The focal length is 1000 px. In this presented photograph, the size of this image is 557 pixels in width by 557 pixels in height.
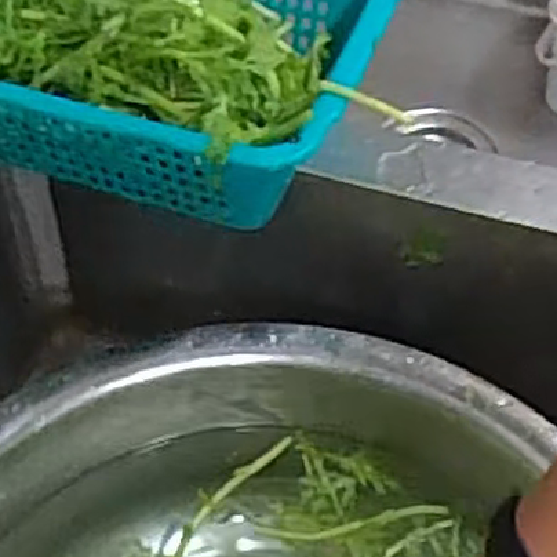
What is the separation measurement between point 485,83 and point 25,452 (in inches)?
28.13

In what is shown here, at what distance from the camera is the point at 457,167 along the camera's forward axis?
0.60 m

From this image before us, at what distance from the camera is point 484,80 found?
111.9cm

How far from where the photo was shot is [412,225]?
609 mm

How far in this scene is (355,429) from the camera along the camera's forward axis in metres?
0.67

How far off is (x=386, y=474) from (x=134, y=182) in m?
0.26

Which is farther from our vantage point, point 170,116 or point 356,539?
point 356,539

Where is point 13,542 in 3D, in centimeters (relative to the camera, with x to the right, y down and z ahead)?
(-16.9, 16.9, 64.4)

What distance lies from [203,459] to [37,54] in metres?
0.29

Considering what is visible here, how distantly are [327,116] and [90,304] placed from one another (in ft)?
1.16

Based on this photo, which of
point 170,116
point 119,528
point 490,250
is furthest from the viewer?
point 119,528

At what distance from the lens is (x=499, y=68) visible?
3.672 feet

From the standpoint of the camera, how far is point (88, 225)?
715 mm

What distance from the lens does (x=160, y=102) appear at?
54.0 cm

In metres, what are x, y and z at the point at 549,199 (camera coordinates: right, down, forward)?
(0.159, -0.047, 0.588)

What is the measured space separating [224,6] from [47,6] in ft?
0.32

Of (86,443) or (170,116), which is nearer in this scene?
(170,116)

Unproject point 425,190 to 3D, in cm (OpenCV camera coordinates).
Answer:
(8.7, -5.2, 59.2)

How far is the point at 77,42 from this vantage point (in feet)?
1.79

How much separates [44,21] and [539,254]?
31.3 cm

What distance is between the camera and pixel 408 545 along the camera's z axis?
0.63 m

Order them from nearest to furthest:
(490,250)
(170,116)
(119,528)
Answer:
(170,116) → (490,250) → (119,528)

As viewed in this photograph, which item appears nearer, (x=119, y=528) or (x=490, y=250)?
(x=490, y=250)
